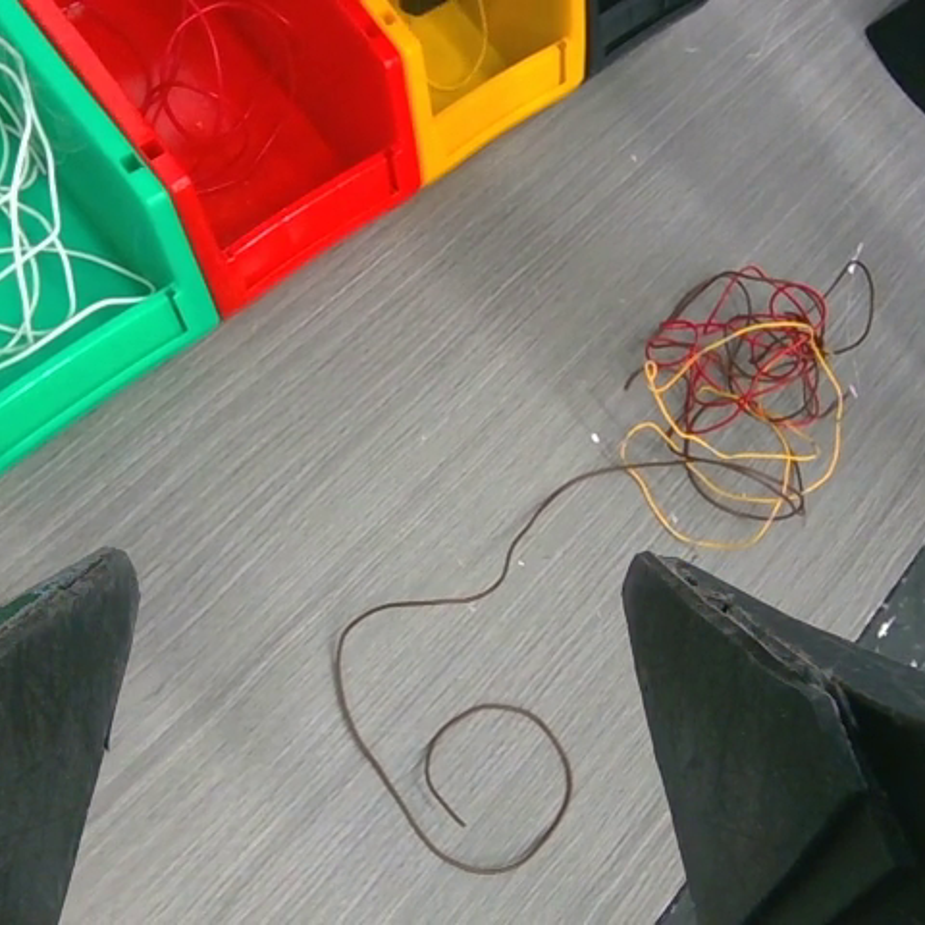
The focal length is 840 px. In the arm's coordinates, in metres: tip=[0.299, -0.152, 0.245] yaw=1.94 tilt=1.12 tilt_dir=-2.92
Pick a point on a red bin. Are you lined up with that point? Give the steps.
Red bin: pixel (253, 87)
Going straight down, the gripper lands at: (244, 621)
Offset right in the picture ≈ -0.008 m
Offset up in the picture ≈ 0.262 m
Picture right, in the arm's axes = (cos(yaw), sin(yaw)) = (cos(1.94), sin(1.94)) = (-0.361, 0.933)
Picture up, in the arm's axes = (-sin(yaw), cos(yaw)) = (-0.933, -0.361)
Move = offset right × picture right + offset up × picture up = -0.008 × (-0.361, 0.933) + 0.262 × (-0.933, -0.361) = (-0.242, -0.102) m
Goal = tip + move = (0.299, -0.152) + (-0.242, -0.102) = (0.057, -0.254) m
Distance to move = √((-0.242)² + (-0.102)²) = 0.263 m
Lined up (within 0.02 m)? 0.263 ≥ 0.02, so no
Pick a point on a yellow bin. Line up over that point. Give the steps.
Yellow bin: pixel (507, 81)
Going straight down, the gripper lands at: (244, 621)
Offset right in the picture ≈ 0.111 m
Offset up in the picture ≈ 0.260 m
Picture right, in the arm's axes = (cos(yaw), sin(yaw)) = (cos(1.94), sin(1.94)) = (-0.361, 0.933)
Picture up, in the arm's axes = (-sin(yaw), cos(yaw)) = (-0.933, -0.361)
Move = offset right × picture right + offset up × picture up = 0.111 × (-0.361, 0.933) + 0.260 × (-0.933, -0.361) = (-0.283, 0.010) m
Goal = tip + move = (0.299, -0.152) + (-0.283, 0.010) = (0.016, -0.142) m
Distance to move = √((-0.283)² + 0.010²) = 0.283 m
Lined up already (within 0.02 m)? 0.283 ≥ 0.02, so no
